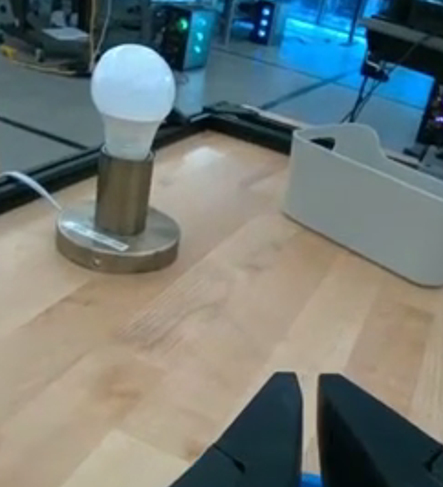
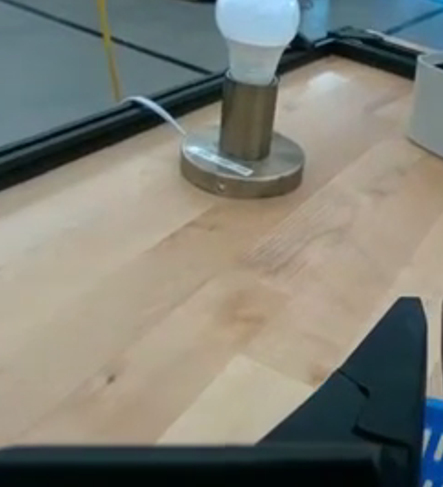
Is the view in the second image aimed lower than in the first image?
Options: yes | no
yes

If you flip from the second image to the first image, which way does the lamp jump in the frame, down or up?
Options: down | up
down

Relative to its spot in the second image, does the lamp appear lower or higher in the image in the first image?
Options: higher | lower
lower

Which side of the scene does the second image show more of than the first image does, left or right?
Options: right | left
left

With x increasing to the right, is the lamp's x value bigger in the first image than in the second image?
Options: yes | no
no

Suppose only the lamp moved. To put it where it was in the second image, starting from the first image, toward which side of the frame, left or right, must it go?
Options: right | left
right

